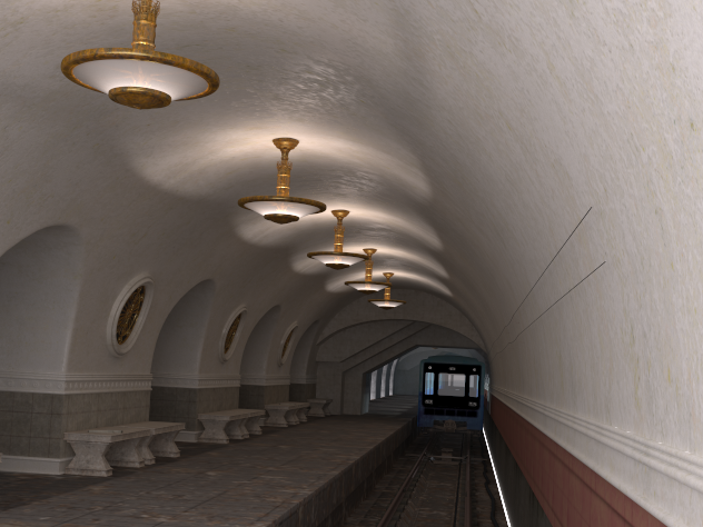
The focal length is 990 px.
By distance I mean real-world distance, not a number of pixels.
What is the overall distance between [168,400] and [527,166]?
43.6 feet

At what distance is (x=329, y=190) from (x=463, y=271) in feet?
12.2

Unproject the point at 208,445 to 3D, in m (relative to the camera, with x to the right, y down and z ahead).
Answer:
(-2.52, 3.21, 17.23)

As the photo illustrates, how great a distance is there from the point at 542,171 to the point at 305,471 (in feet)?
29.8

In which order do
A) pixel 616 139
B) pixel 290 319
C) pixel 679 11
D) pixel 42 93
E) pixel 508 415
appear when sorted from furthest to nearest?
pixel 290 319, pixel 508 415, pixel 42 93, pixel 616 139, pixel 679 11

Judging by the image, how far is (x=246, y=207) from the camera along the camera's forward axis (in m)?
11.3

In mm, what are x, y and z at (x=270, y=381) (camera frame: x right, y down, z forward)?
(-2010, 2954, 24443)

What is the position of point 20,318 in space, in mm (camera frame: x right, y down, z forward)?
(-4073, 678, 12054)

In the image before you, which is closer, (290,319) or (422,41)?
(422,41)

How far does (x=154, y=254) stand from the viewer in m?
13.5

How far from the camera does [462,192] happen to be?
31.4ft

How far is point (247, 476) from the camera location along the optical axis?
41.6ft

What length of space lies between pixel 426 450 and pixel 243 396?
310 inches

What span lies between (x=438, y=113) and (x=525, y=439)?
564 centimetres

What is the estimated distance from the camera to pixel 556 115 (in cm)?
430

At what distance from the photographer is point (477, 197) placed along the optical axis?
29.1ft

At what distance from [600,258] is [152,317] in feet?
36.4

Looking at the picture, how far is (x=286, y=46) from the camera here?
308 inches

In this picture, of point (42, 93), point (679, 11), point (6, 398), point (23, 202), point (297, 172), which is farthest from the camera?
point (297, 172)

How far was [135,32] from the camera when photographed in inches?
251

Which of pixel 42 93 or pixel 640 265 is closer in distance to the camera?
pixel 640 265

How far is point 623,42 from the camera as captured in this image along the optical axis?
2935 mm

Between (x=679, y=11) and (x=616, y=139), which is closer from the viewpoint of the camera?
(x=679, y=11)
